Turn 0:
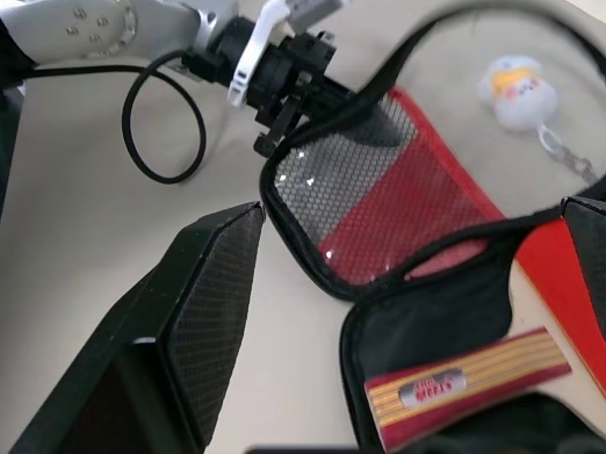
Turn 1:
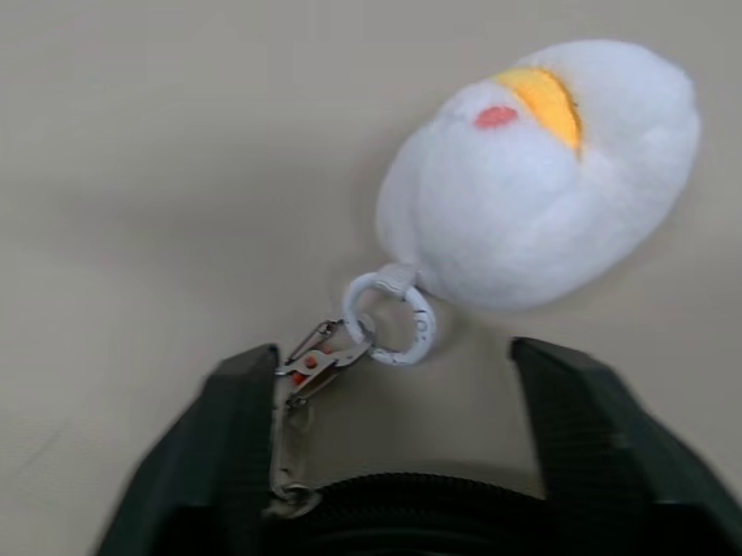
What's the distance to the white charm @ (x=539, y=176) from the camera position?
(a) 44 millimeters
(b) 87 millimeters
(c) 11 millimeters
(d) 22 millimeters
b
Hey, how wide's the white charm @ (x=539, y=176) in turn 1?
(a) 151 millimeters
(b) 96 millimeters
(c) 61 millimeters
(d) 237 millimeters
c
